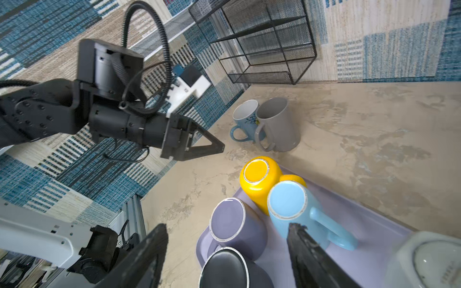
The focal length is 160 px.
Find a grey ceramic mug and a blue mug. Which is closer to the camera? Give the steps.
Grey ceramic mug: at (281, 115), depth ≈ 36.2 cm
Blue mug: at (293, 206), depth ≈ 22.1 cm
Depths: 22.1 < 36.2
Closer: blue mug
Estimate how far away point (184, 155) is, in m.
0.256
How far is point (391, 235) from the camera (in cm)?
22.8
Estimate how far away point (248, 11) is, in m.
0.577
